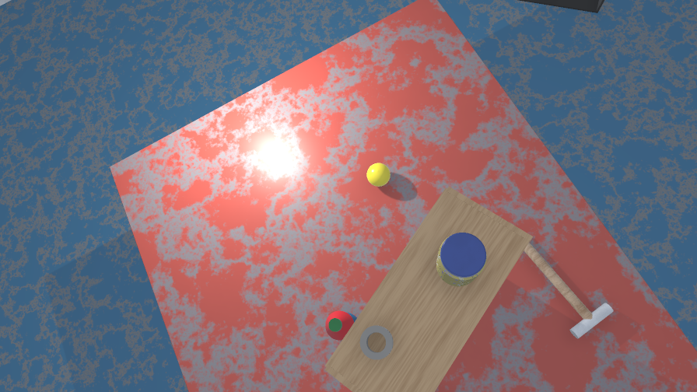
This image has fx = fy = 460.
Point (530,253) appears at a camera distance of 119.4cm.
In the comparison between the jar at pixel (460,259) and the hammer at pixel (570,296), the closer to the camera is the jar.
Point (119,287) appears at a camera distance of 205.7cm.
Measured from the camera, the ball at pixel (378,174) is 127.3cm away.
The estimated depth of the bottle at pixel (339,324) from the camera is 105.2cm.
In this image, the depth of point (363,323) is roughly 78.3cm.
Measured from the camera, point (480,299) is 76.6cm away.
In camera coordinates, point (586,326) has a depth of 112.2cm.
